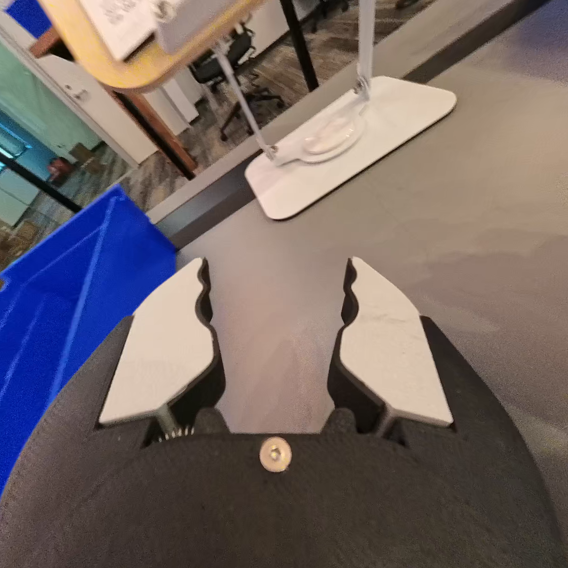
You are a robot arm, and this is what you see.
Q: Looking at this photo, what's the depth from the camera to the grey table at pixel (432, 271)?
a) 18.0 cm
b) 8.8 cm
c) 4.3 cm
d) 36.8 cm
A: a)
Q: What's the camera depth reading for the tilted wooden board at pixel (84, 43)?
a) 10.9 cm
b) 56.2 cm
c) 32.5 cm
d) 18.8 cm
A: d)
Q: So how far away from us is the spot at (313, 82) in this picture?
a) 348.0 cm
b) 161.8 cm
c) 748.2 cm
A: b)
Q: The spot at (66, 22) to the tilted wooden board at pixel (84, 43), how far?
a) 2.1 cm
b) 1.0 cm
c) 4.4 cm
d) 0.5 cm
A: a)
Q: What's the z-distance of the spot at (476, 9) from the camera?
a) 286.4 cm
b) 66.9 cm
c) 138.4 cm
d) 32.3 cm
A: d)
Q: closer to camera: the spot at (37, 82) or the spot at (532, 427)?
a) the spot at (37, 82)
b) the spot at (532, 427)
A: b)
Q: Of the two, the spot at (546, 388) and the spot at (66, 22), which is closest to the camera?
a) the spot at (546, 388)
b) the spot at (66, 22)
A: a)
